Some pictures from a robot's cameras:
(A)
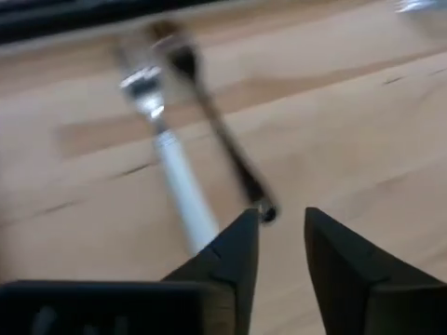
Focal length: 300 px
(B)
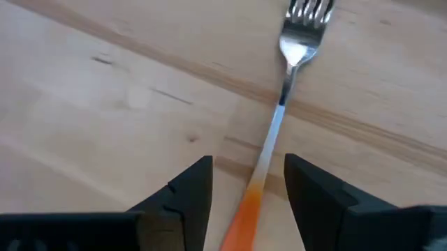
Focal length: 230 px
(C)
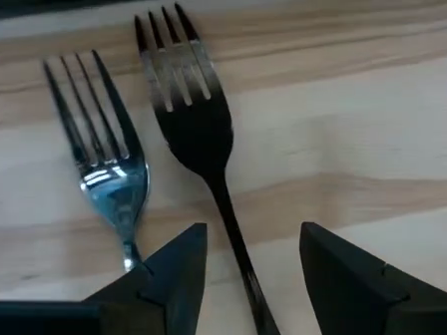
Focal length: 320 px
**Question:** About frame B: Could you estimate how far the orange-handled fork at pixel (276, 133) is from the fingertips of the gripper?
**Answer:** 1.1 in

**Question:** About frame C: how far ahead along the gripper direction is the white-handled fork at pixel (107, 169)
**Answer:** 0.4 in

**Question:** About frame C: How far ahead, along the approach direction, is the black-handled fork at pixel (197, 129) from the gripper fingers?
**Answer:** 0.4 in

